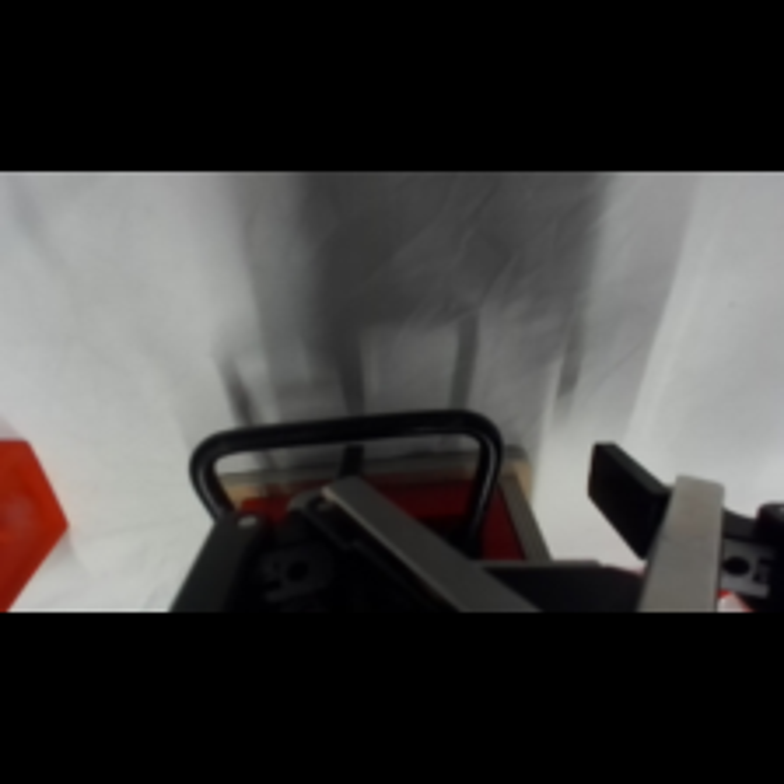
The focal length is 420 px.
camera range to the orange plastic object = 192 millimeters
